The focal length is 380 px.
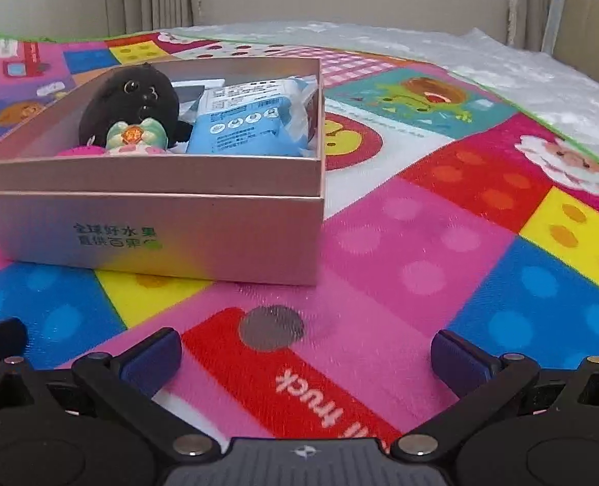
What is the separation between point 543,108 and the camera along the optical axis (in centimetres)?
45.0

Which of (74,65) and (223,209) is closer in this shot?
(223,209)

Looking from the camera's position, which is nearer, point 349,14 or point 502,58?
point 502,58

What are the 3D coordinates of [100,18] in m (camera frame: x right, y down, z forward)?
(-1.055, -1.181, 1.565)

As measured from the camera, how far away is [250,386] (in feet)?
0.448

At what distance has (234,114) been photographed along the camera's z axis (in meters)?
0.209

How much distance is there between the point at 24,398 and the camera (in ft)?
0.224

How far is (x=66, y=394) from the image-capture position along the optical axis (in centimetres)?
7.3

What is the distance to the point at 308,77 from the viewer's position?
0.937 feet

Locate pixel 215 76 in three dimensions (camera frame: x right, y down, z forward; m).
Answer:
(-0.069, -0.137, 0.288)

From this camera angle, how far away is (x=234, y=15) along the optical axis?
177.8 centimetres

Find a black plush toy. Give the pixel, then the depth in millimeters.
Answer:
(131, 101), 215 millimeters

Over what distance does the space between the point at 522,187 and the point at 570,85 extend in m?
0.687

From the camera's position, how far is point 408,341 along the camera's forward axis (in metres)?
0.153

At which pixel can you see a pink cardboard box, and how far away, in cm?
(157, 229), 16.4 cm

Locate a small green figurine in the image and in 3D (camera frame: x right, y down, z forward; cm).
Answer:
(136, 137), at (-9.1, -5.9, 19.5)

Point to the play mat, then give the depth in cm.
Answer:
(505,229), 21.4 cm

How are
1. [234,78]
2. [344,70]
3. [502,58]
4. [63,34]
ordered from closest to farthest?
[234,78]
[344,70]
[502,58]
[63,34]

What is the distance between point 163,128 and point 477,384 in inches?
8.30

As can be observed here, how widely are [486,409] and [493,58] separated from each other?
956mm

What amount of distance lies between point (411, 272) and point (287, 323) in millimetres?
69
